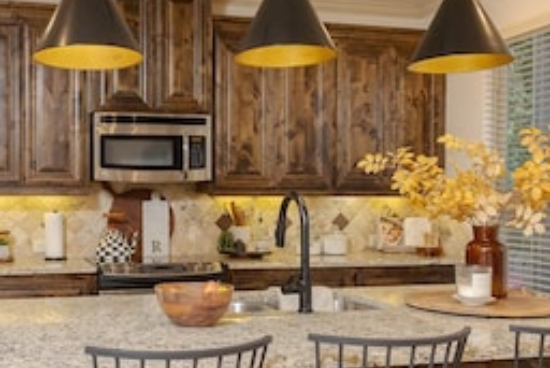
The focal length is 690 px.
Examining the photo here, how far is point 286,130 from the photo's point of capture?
16.0 ft

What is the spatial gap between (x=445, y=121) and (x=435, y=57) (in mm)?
2917

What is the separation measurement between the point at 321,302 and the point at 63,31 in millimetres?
1440

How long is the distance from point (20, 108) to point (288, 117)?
183cm

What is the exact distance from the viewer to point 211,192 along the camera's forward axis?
472 cm

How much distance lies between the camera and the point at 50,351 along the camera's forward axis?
1.75 m

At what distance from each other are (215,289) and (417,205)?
0.97 m

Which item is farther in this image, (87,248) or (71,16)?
(87,248)

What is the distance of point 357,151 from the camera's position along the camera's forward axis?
5089 mm

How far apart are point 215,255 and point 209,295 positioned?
8.99ft

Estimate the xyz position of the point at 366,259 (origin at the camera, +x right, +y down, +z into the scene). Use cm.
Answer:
(61, 53, 488)

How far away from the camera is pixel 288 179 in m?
4.87

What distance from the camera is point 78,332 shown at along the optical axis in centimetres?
199

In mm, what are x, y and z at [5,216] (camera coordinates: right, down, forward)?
(-1827, 219, 4439)

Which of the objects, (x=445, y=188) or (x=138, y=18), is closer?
(x=445, y=188)

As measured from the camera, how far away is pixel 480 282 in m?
2.54

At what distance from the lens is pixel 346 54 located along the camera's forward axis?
5.08 meters

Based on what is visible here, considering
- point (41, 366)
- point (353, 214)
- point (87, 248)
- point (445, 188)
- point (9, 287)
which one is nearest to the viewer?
point (41, 366)

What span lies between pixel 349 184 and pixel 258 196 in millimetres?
651

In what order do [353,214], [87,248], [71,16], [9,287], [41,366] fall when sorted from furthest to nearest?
[353,214]
[87,248]
[9,287]
[71,16]
[41,366]

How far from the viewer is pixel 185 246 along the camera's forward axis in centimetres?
486

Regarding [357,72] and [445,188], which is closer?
[445,188]

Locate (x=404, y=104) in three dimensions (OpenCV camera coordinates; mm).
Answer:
(923, -576, 5232)
